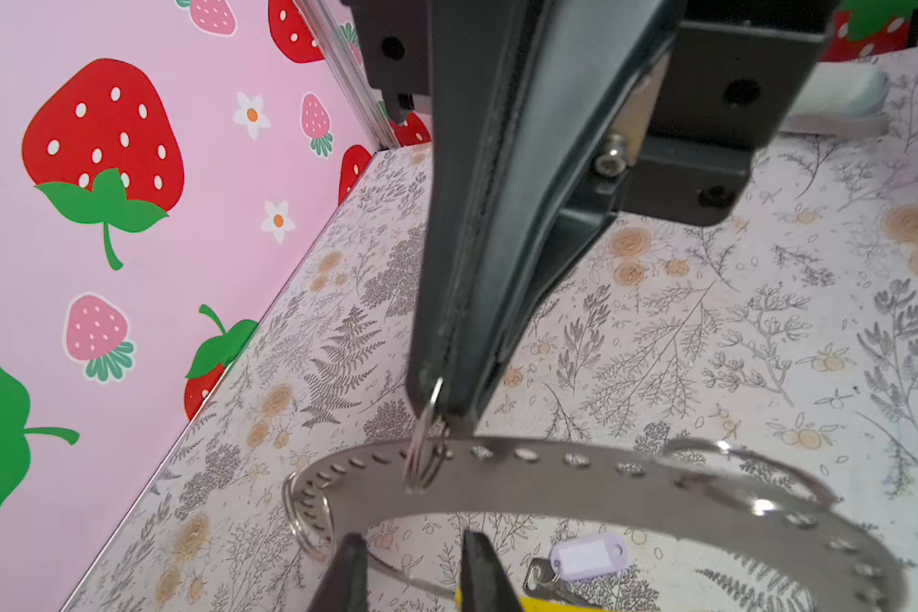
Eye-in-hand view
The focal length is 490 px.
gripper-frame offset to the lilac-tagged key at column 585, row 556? It's 114mm to the right, 212mm down and 150mm forward in the gripper's frame.
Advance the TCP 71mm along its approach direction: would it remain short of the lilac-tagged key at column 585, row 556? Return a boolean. True
